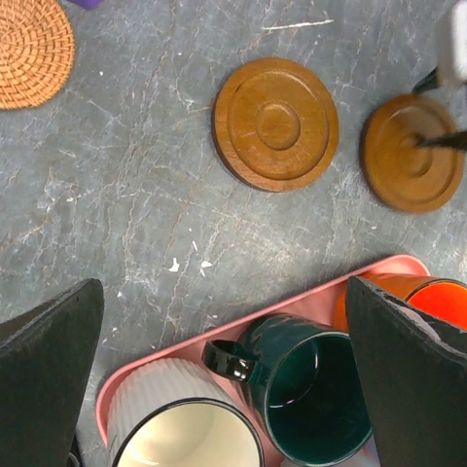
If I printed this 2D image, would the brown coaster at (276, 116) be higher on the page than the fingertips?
yes

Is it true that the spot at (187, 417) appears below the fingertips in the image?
yes

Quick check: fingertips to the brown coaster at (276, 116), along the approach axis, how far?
21.6 cm

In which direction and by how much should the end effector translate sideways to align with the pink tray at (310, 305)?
7.3 cm to the right

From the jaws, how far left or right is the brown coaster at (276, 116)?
4.4 cm to the right

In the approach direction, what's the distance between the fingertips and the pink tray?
10.0 cm

